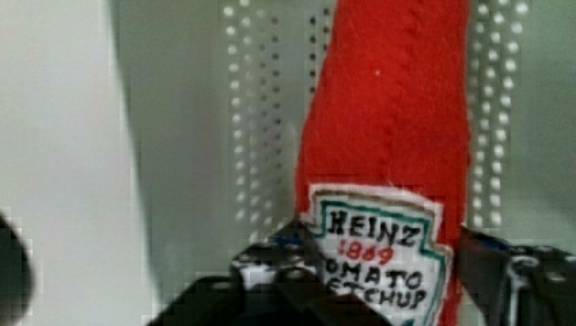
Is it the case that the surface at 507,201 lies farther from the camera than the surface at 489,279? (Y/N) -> Y
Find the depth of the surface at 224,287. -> 10.3 cm
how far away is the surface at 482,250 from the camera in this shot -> 13.4 cm
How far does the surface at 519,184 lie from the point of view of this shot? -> 18.9 cm
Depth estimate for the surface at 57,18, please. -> 17.9 cm
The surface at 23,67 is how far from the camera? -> 18.0 cm
